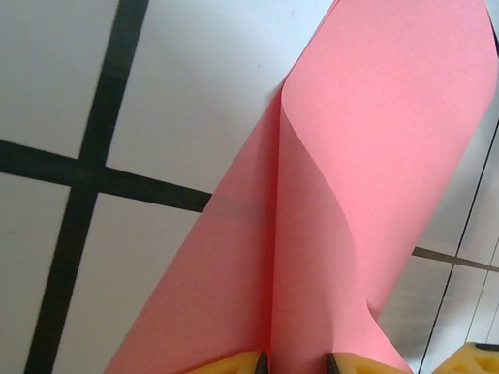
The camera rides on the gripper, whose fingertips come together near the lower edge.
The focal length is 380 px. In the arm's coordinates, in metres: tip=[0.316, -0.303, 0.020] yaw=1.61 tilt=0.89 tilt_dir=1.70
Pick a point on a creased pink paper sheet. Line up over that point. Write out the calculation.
Creased pink paper sheet: pixel (288, 265)
Spot straight below the gripper: (297, 368)
Offset right in the image ≈ 0.002 m
Offset up in the image ≈ 0.026 m
Image right, in the arm's axes = (cos(yaw), sin(yaw)) = (cos(1.61), sin(1.61)) = (-0.039, 0.999)
Image up, in the arm's axes = (-sin(yaw), cos(yaw)) = (-0.999, -0.039)
Move = offset right · image right + offset up · image up = 0.002 · (-0.039, 0.999) + 0.026 · (-0.999, -0.039) = (-0.026, 0.001) m
New position = tip + move = (0.316, -0.303) + (-0.026, 0.001) = (0.290, -0.302) m
Distance to move = √((-0.026)² + 0.001²) = 0.026 m
Lined up already (within 0.02 m)? 0.026 ≥ 0.02, so no
